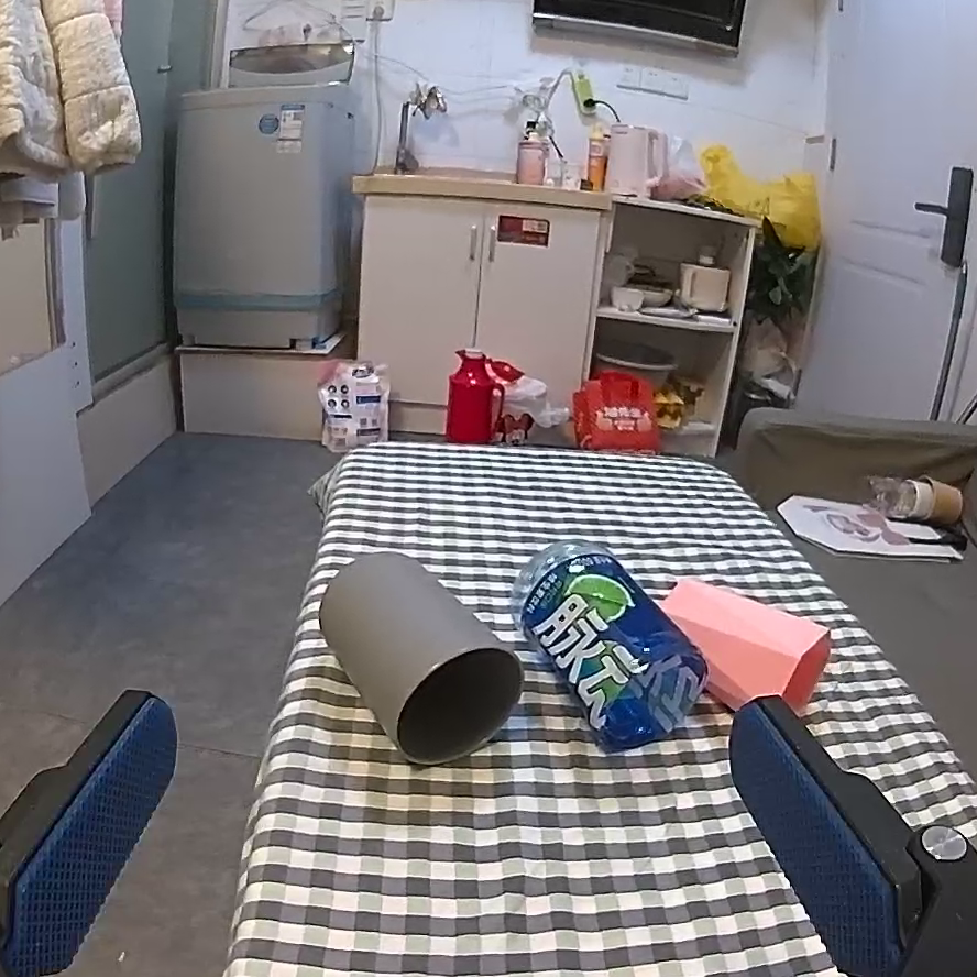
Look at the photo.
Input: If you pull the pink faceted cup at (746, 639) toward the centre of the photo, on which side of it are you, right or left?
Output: left
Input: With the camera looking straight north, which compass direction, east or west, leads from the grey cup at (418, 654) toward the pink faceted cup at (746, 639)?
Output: east
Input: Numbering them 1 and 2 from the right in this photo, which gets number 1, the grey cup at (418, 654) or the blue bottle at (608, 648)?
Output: the blue bottle
